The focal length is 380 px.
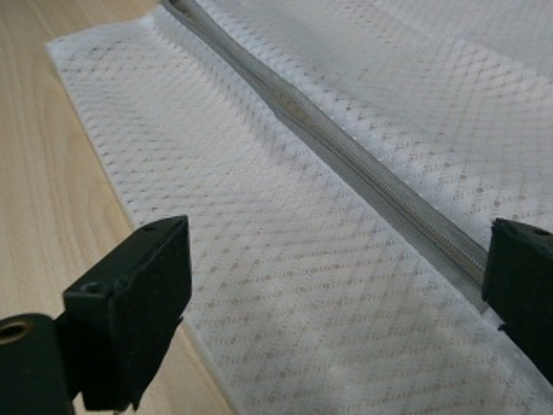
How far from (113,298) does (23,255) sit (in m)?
0.109

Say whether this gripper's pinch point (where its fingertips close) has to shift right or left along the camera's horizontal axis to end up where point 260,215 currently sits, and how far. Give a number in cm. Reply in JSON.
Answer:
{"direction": "left", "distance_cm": 2.2}

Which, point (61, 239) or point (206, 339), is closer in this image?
point (206, 339)

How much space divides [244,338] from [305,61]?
121mm

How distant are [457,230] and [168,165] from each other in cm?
12.0

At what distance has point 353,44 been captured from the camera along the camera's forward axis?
0.206m

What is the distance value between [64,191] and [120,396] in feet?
0.402

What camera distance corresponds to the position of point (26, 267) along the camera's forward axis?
0.144 m

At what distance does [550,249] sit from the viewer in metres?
0.072

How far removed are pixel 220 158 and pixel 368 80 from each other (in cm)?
8.0

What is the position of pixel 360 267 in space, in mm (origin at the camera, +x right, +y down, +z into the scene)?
(29, 21, 129)

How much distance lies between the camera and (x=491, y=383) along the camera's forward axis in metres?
0.104

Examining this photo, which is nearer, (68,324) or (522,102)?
(68,324)

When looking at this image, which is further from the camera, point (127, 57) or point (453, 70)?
point (127, 57)

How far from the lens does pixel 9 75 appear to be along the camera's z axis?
22.1cm

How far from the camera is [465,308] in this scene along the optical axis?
4.61 inches

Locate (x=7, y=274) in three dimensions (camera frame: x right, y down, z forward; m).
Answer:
(-0.099, 0.025, 0.144)

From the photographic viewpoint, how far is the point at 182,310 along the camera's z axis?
0.298ft

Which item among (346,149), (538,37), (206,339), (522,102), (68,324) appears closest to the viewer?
(68,324)

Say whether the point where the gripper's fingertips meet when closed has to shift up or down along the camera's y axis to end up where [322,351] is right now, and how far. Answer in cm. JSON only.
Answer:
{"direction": "down", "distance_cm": 3.6}

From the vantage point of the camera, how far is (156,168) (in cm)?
16.6

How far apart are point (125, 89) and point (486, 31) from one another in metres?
0.201

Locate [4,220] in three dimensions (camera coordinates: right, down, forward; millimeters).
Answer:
(-111, 5, 159)

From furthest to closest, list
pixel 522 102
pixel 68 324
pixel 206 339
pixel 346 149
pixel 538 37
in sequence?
pixel 538 37
pixel 522 102
pixel 346 149
pixel 206 339
pixel 68 324

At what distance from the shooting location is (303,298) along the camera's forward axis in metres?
0.125

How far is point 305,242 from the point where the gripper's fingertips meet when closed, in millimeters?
27

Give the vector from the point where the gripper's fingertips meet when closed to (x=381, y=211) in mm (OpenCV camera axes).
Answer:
(24, -7, 28)
